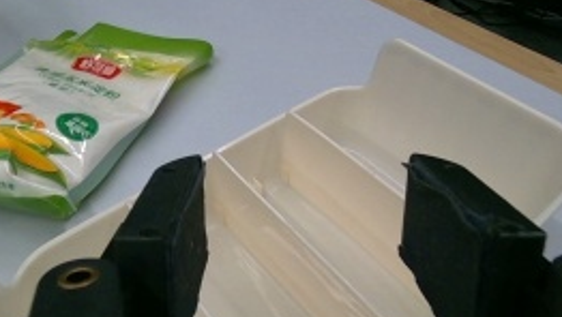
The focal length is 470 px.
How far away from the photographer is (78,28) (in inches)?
16.88

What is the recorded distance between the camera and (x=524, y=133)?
0.738 feet

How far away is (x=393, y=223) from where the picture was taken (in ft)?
0.77

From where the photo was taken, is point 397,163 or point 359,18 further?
point 359,18

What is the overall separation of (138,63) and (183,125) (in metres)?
0.07

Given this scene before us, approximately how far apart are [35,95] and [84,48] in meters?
0.09

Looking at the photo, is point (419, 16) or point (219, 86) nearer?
point (219, 86)

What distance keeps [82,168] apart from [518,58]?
0.39 m

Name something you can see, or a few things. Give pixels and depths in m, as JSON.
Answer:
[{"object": "bag", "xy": [41, 118], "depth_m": 0.280}, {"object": "tray", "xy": [455, 129], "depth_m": 0.252}]

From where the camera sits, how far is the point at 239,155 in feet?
0.86

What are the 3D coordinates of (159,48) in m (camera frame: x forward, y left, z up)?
(0.380, 0.100, 0.091)

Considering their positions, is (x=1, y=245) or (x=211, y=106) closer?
(x=1, y=245)

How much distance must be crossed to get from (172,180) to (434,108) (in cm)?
20.1

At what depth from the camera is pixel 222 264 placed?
0.834 ft

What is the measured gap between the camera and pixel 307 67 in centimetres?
39.5

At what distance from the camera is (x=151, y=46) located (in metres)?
0.38

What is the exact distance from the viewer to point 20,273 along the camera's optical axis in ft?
0.65

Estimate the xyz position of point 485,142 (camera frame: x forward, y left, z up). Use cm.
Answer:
(24.2, -10.5, 0.8)
